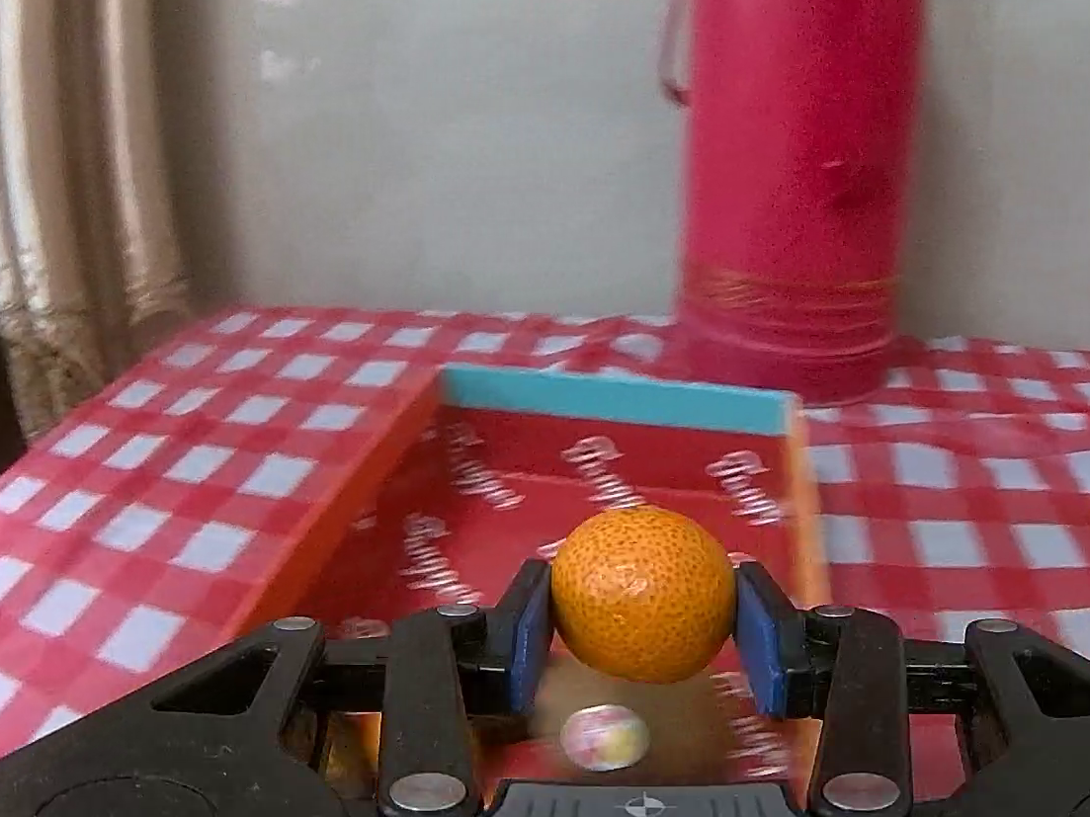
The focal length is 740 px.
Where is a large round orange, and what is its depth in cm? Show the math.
Pixel: (642, 585)
Edge pixels: (643, 506), (643, 682)
Span in the image = 682 - 506 = 176 px
Actual span ≈ 3.2 cm
Distance = focal length · actual span / span in the image = 740 · 3.2 / 176 = 13.5 cm
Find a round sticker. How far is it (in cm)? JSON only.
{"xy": [604, 737], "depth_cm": 18.2}
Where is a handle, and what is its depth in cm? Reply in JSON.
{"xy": [670, 63], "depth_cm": 47.2}
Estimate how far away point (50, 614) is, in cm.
23.6
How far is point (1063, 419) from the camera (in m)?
0.406
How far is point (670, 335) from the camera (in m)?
0.509
